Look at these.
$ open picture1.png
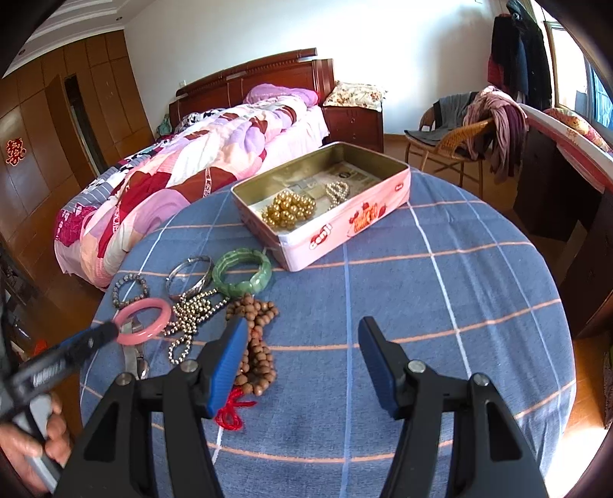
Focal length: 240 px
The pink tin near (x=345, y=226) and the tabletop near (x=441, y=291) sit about 116 millimetres from each other.
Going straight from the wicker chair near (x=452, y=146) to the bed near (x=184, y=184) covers 1076 millimetres.
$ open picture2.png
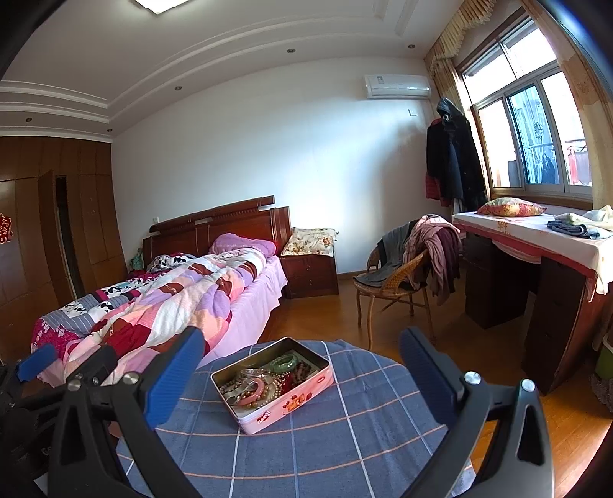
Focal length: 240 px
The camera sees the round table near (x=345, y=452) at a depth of 244 millimetres.
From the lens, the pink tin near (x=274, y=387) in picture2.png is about 404 millimetres away.
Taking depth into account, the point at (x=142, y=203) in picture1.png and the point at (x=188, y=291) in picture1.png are 521 millimetres apart.
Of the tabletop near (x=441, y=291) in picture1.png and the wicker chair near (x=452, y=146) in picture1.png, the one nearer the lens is the tabletop.
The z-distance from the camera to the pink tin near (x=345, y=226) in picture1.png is 237 millimetres.
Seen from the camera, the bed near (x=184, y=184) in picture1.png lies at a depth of 604 millimetres.
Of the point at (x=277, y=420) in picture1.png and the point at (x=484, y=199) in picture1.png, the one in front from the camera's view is the point at (x=277, y=420) in picture1.png.
